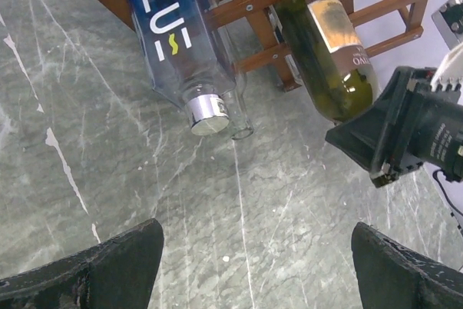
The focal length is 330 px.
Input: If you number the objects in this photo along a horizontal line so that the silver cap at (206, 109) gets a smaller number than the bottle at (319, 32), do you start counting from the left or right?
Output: left
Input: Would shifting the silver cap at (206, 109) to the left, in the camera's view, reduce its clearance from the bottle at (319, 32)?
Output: no
